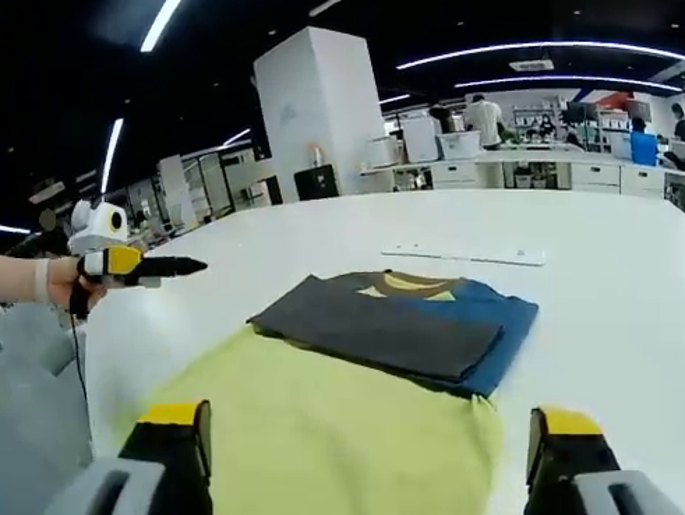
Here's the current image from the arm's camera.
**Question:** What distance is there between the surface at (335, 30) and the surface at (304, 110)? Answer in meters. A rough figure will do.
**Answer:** 1.1 m

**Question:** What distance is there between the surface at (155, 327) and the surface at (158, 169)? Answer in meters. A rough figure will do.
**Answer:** 6.4 m

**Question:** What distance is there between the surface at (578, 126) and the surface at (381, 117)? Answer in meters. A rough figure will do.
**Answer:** 3.8 m

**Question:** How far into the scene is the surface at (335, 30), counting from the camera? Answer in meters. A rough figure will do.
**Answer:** 2.6 m

